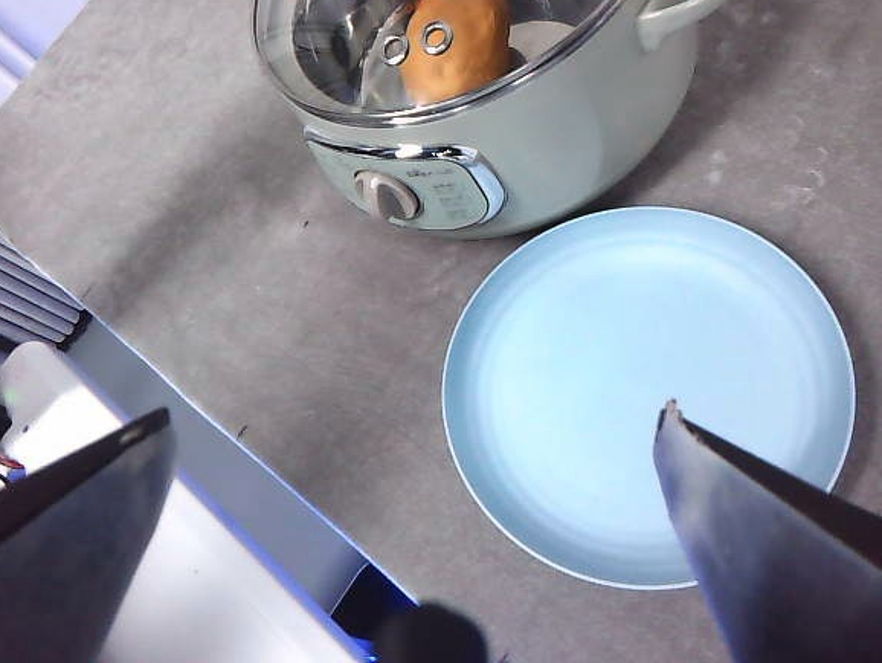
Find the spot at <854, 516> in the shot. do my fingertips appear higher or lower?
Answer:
In the shot, the fingertips appear higher than the spot at <854, 516>.
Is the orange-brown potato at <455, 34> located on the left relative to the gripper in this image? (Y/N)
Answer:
N
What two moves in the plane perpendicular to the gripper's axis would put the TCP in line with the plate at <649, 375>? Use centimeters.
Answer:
Move 12.4 centimeters right and 10.2 centimeters down.
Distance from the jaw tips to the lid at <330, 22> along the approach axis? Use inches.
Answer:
The lid at <330, 22> is 14.7 inches ahead.
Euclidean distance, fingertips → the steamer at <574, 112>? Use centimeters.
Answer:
roughly 25.3 centimeters
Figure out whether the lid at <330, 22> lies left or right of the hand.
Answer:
Left, that's it.
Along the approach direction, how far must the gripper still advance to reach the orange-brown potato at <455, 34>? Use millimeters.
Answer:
I'd say 301 millimeters.
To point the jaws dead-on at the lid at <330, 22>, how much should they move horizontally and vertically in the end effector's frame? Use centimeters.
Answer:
Move the gripper 5.7 centimeters left and 7.5 centimeters up.
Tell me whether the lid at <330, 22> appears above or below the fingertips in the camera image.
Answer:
In the camera image, the lid at <330, 22> is above the fingertips.
